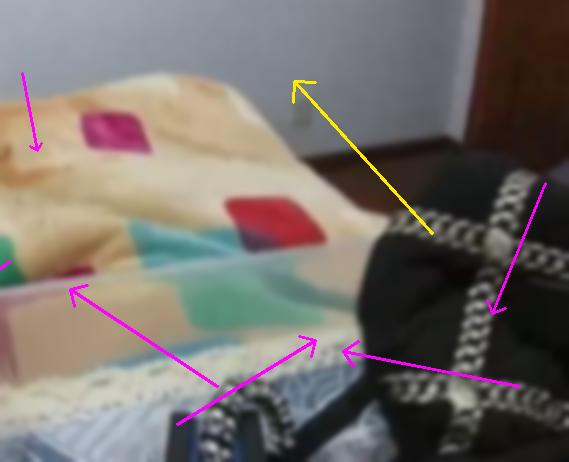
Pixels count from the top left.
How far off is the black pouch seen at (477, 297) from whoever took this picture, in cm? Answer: roughly 13 cm
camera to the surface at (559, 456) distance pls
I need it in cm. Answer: roughly 10 cm
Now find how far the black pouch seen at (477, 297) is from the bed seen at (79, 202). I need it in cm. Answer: roughly 46 cm
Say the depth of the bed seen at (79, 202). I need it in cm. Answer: roughly 51 cm
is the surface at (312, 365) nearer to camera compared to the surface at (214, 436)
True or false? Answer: false
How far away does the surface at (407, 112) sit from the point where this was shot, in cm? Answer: roughly 213 cm
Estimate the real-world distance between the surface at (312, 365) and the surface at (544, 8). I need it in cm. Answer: roughly 199 cm
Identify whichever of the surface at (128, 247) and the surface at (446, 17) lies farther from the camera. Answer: the surface at (446, 17)
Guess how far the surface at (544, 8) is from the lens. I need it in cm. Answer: roughly 172 cm
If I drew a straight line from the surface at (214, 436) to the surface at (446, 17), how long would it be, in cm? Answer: roughly 222 cm
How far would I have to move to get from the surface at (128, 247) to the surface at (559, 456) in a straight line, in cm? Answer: roughly 40 cm
